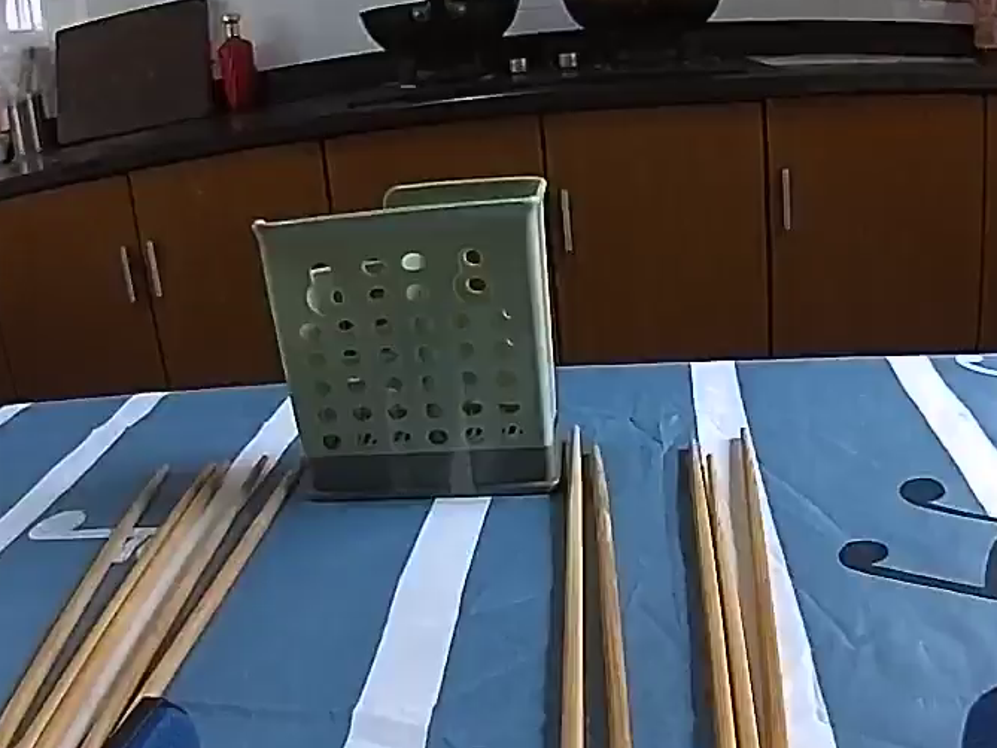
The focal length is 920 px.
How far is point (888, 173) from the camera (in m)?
1.526
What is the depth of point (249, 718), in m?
0.300
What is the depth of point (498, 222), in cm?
39.2
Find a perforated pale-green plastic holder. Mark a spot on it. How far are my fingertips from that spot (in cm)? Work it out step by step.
Where the fingertips would meet: at (592, 690), depth ~ 12.9 cm
Perforated pale-green plastic holder: at (407, 312), depth ~ 41.2 cm
Ahead = object depth - fingertip depth = 41.2 - 12.9 = 28.3 cm
Right of the fingertips ~ -8.2 cm
Down from the fingertips ~ -9.3 cm
Distance = sqrt(ahead**2 + right**2 + down**2) = sqrt(28.3**2 + (-8.2)**2 + (-9.3)**2) = 30.9 cm
